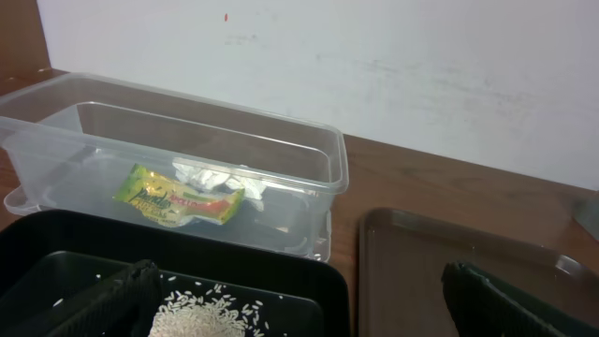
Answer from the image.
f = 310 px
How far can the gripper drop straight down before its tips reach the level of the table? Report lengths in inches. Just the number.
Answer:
6.4
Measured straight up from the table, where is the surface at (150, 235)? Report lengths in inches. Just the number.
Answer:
1.5
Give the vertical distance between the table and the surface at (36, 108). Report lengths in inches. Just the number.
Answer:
3.4
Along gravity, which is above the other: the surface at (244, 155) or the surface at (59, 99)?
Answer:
surface at (59, 99)
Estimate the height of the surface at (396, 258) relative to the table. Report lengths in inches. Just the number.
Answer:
0.0
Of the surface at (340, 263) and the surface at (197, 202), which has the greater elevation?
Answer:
surface at (197, 202)
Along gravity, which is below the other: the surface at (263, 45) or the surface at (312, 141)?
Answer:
surface at (312, 141)
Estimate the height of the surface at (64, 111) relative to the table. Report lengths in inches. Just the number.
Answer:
2.9
